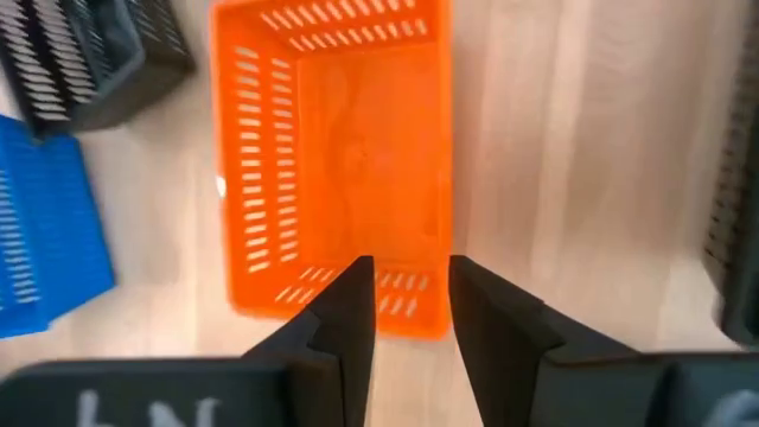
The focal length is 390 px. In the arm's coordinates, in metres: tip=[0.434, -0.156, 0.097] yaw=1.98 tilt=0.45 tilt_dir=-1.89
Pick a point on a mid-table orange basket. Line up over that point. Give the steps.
Mid-table orange basket: at (338, 154)
Spot straight below the gripper: (462, 238)
Gap right in the picture ≈ -0.070 m
Gap up in the picture ≈ 0.045 m
Picture right, in the arm's axes = (cos(yaw), sin(yaw)) = (cos(1.98), sin(1.98)) = (-0.398, 0.917)
Picture up, in the arm's axes = (-sin(yaw), cos(yaw)) = (-0.917, -0.398)
Move = gap right * picture right + gap up * picture up = -0.070 * (-0.398, 0.917) + 0.045 * (-0.917, -0.398) = (-0.013, -0.082) m
Goal = tip + move = (0.434, -0.156) + (-0.013, -0.082) = (0.421, -0.238) m
Length of the move = sqrt((-0.013)^2 + (-0.082)^2) = 0.083 m
Lined up before moving (within 0.02 m)? 0.083 >= 0.02, so no
